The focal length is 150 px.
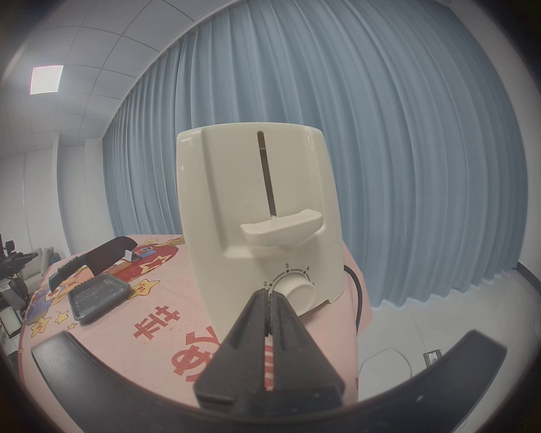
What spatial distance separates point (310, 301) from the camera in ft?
0.315

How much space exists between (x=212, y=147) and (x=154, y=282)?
0.832ft

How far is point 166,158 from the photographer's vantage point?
1.147 m

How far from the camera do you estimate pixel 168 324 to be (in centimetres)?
11.5

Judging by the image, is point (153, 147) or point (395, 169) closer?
point (395, 169)

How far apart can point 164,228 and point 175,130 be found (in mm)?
1005

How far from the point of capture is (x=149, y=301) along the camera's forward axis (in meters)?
0.148

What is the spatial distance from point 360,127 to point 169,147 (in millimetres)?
1487

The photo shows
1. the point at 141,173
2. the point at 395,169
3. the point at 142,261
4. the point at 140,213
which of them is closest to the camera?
the point at 142,261

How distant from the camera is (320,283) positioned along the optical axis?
0.114 metres

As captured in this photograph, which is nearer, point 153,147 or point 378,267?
point 378,267

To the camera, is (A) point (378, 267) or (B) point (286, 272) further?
(A) point (378, 267)

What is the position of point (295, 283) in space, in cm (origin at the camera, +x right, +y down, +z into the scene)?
(1.7, 4.4, 9.2)

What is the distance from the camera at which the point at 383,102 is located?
0.566 meters

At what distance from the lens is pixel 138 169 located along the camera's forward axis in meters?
1.405

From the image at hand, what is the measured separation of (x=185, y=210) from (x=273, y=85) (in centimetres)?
107.4

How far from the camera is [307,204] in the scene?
0.110 meters

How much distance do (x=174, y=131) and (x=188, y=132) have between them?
4.738ft

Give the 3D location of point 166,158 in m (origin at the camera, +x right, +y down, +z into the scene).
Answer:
(-0.973, -0.543, 1.153)

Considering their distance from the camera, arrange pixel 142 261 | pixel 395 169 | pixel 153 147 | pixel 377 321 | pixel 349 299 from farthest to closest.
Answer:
1. pixel 153 147
2. pixel 377 321
3. pixel 395 169
4. pixel 142 261
5. pixel 349 299

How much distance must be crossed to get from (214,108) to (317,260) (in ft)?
3.969

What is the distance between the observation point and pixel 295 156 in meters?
0.104

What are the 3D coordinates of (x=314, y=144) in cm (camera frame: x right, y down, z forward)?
(3.4, -5.7, 10.7)
